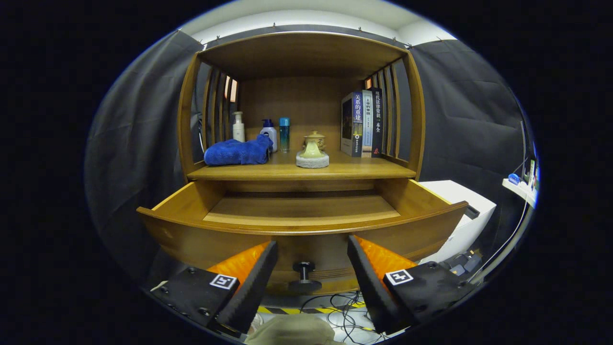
d(the countertop @ <345, 170>, the spot at pixel <358, 68>) - 441 millimetres
depth offset the spot at pixel <322, 118> relative to the spot at pixel <392, 173> - 286 millimetres
z offset the spot at pixel <333, 69> from the countertop @ <345, 170> - 113 millimetres
the spot at pixel <422, 201> or the spot at pixel <312, 231> in front - The spot at pixel <312, 231>
